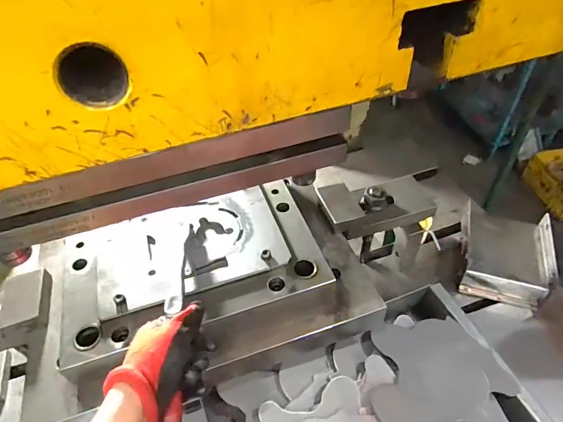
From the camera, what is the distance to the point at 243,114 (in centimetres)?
17.8

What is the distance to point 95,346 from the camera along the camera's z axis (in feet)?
1.44

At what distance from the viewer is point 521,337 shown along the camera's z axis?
0.65m

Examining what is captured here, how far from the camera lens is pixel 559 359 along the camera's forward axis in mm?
609

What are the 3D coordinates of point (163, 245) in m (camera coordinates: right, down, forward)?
(-0.157, 0.046, 0.526)

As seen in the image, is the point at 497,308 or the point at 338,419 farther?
the point at 497,308

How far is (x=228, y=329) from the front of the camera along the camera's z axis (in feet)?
1.57

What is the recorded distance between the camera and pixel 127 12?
13.6 cm

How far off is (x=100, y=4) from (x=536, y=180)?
2.66m

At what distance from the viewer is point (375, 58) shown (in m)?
0.18

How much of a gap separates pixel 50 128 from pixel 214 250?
0.37 m

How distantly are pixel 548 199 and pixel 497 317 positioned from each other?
187.9 cm

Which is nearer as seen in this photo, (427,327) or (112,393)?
(112,393)

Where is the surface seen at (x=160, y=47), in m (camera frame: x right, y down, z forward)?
(-0.045, -0.061, 0.147)

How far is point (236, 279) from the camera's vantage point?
487mm

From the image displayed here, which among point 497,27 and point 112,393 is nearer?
point 497,27

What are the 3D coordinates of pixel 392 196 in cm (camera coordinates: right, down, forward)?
(18.4, -2.4, 66.0)

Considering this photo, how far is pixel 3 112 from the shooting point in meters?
0.14

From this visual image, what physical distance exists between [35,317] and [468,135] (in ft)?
7.89

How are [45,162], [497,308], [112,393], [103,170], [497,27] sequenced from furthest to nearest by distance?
[497,308]
[112,393]
[103,170]
[497,27]
[45,162]

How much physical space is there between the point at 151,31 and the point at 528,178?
2.69 metres

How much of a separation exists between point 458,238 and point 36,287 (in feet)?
2.33

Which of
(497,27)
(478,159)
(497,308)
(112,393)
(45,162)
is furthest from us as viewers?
(478,159)
